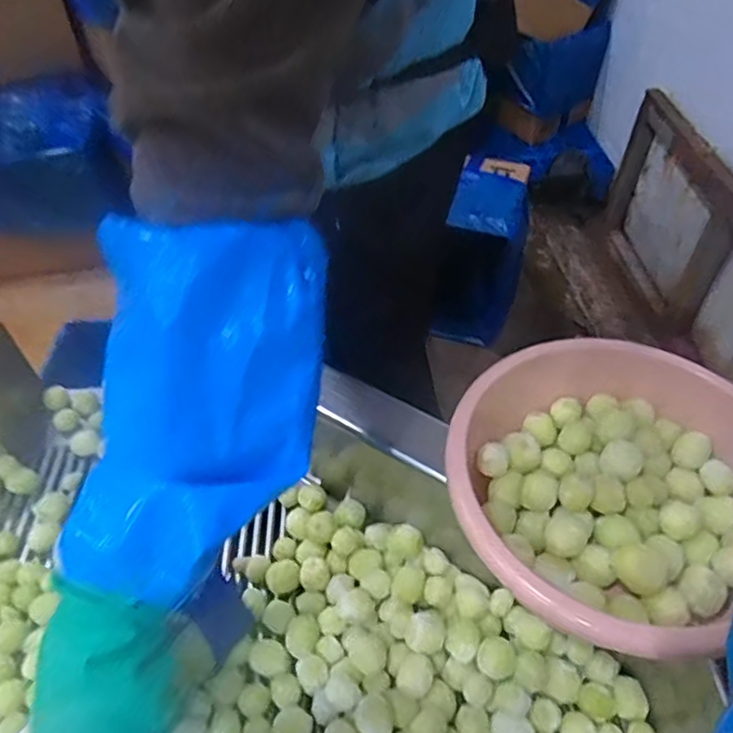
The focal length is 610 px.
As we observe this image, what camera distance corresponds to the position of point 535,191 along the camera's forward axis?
2.14 metres

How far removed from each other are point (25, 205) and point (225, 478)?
5.016 ft

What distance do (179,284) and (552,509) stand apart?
0.30 meters

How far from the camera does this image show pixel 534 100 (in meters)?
2.06

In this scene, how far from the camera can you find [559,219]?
84.11 inches

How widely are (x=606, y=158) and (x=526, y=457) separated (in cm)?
196.7

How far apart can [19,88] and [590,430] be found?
202.2 centimetres

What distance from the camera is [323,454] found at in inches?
27.62

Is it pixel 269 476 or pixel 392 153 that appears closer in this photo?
pixel 269 476

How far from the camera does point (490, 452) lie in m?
0.47

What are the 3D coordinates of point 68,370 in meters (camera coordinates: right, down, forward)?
(-0.471, 0.006, 0.996)

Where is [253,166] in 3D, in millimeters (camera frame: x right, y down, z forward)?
(-62, -111, 341)

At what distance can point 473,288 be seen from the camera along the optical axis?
74.38 inches

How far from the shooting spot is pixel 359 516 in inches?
25.21

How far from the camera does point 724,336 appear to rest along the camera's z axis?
1.48 metres

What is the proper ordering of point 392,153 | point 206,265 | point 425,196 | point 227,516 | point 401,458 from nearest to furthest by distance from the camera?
point 206,265, point 227,516, point 401,458, point 392,153, point 425,196

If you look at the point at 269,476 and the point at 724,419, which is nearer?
the point at 269,476

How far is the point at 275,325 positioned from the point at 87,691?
0.911ft

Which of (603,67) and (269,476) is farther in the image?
(603,67)

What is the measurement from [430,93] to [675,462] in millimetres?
433

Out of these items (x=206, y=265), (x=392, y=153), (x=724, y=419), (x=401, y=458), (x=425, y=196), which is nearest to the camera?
(x=206, y=265)

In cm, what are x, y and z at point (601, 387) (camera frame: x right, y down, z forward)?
(19.7, 1.7, 50.6)

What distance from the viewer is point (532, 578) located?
0.36m
